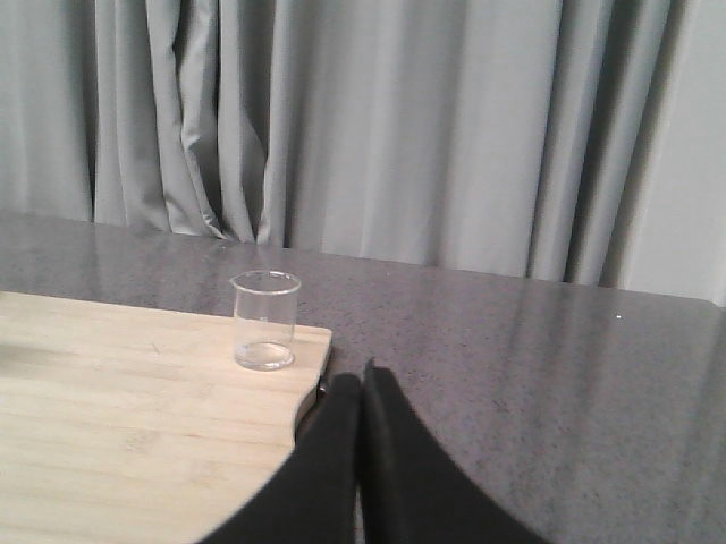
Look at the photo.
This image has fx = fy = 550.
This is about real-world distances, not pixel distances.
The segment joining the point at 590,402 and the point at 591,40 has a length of 46.1 cm.
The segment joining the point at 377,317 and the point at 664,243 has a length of 42.2 cm.
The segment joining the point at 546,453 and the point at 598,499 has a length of 4.4 cm.
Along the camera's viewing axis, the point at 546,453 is 36.4 cm out.
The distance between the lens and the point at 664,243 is 73.6 cm.
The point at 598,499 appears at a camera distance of 32.5 cm.
